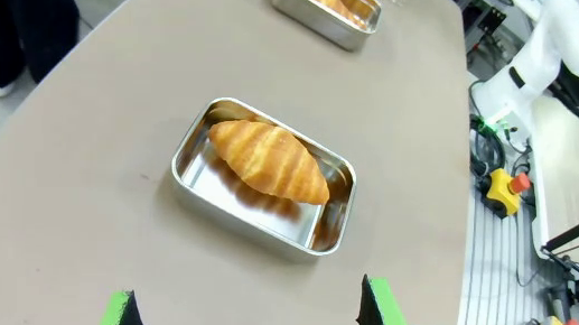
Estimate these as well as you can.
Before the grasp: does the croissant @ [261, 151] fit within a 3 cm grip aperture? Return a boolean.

false

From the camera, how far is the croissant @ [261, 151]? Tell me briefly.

The croissant @ [261, 151] is at a depth of 42.2 cm.

